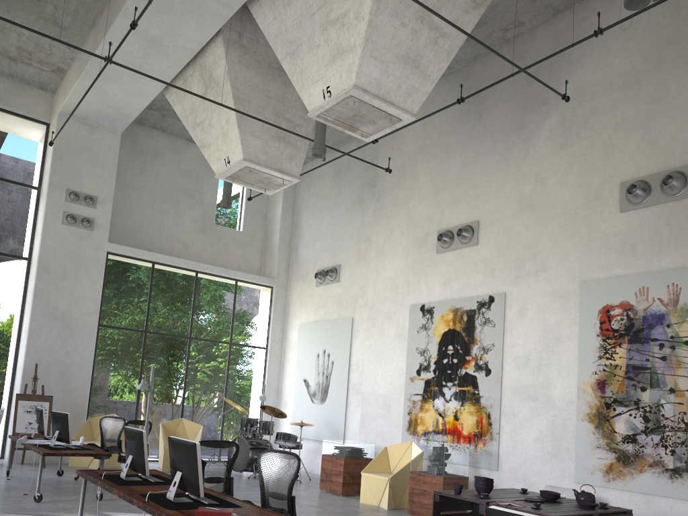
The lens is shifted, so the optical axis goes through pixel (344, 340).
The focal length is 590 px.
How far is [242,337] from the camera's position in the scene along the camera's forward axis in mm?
36769

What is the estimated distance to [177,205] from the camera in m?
15.8

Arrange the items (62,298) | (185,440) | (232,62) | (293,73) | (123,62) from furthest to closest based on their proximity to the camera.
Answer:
(62,298), (123,62), (232,62), (293,73), (185,440)

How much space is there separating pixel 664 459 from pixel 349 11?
718 cm

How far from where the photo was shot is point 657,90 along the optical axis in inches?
334

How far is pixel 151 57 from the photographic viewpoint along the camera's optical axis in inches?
428

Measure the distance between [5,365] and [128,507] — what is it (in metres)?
19.4

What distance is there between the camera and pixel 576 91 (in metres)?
9.55

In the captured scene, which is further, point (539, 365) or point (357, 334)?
point (357, 334)

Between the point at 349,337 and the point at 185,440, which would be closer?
the point at 185,440

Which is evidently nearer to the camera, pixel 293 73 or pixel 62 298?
pixel 293 73

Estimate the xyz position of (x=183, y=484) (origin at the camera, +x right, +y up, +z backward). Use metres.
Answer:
(-1.45, -1.30, -5.32)

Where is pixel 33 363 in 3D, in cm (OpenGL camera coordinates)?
(-672, -50, -1279)

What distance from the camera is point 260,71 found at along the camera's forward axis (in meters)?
10.5

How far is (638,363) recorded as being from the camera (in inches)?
322

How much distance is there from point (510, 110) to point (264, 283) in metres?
8.17

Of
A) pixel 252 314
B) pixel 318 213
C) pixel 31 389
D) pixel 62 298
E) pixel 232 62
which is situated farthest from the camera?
pixel 252 314

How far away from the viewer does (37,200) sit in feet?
44.9

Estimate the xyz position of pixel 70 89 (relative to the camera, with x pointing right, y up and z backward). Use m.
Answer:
(-5.78, 5.30, -12.46)

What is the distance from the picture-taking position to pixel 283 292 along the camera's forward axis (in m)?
16.7

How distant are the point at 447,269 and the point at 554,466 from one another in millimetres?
4201

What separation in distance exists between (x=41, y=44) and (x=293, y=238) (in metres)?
7.51

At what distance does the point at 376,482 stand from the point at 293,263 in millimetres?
8230
